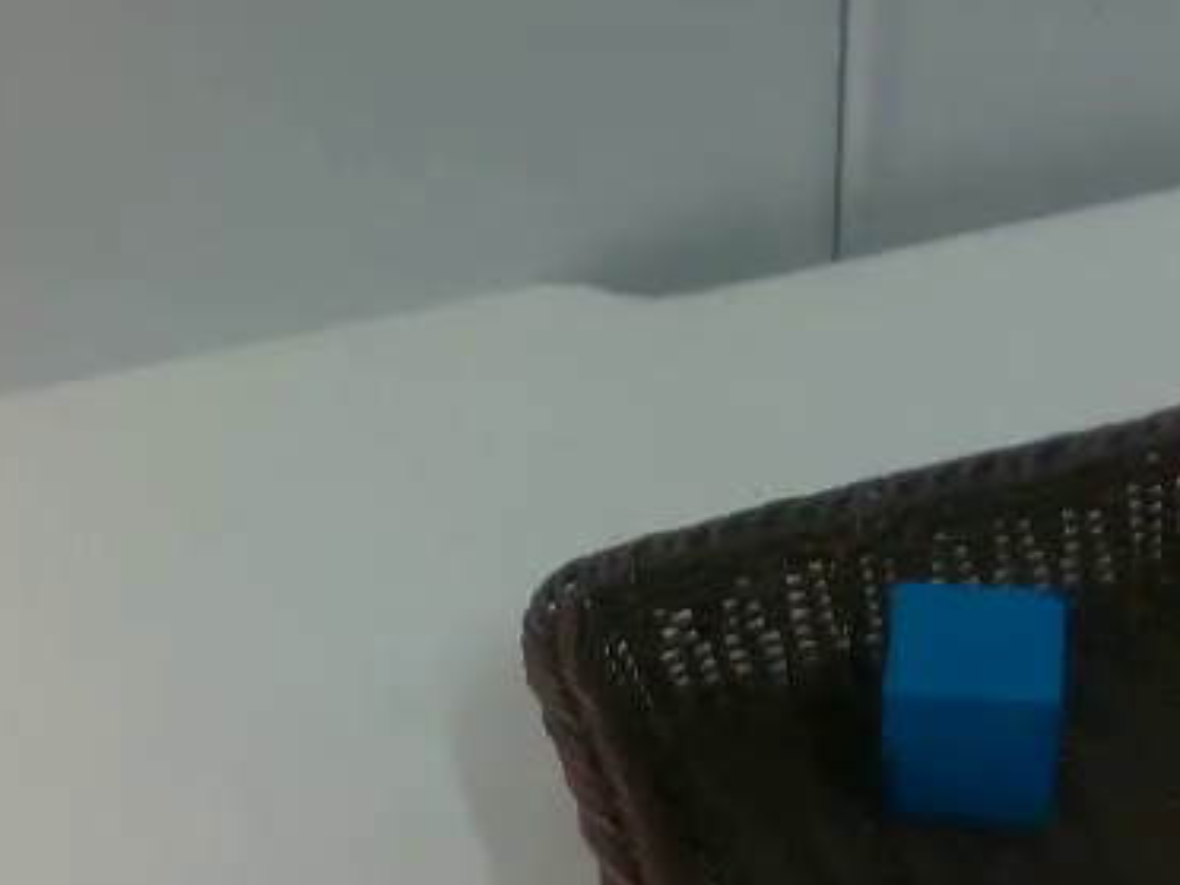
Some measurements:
Is the blue cube @ x=975, y=655 thinner than 3 cm in width?
(1) Yes
(2) No
=> (2) No
In this wrist photo, which way must the blue cube @ x=975, y=655 be shifted sideways to sit at the horizontal centre?
(1) left
(2) right
=> (1) left
